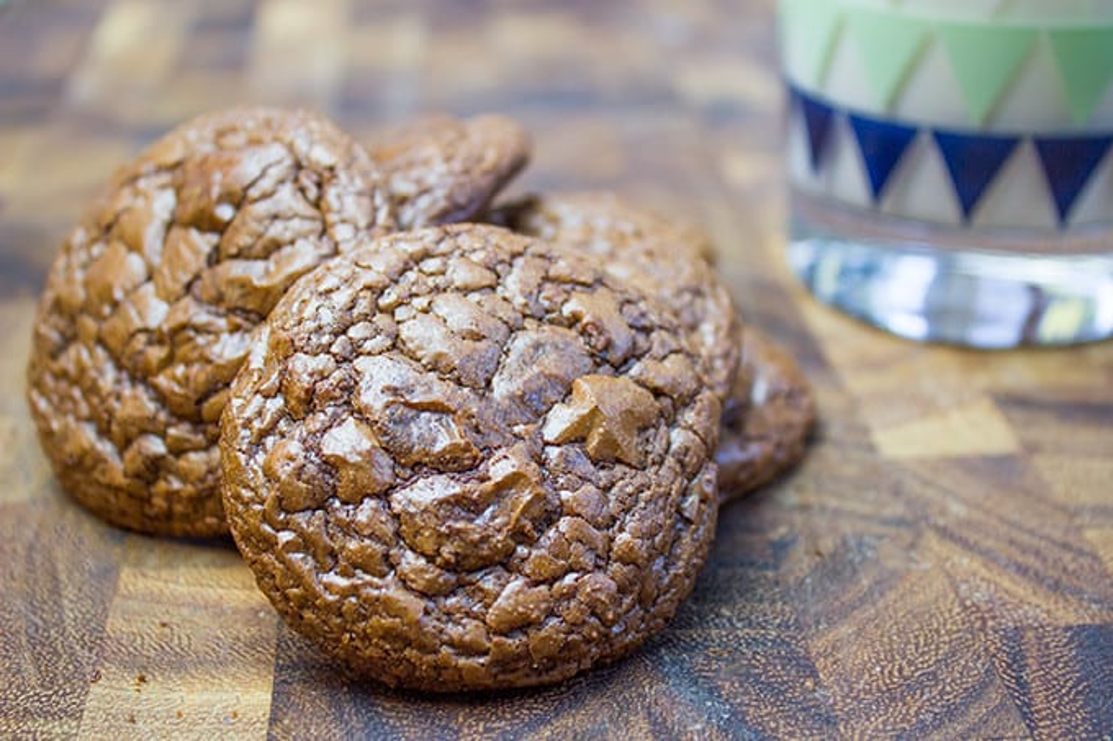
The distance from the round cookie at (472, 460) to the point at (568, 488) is 15 millimetres.
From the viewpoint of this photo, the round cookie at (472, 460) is 285 millimetres away.
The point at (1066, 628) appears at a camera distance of 301 millimetres.
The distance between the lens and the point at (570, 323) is 300 millimetres.
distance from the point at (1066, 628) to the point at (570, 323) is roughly 90 millimetres
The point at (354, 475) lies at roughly 283 millimetres from the camera.
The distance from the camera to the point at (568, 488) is 287 millimetres.
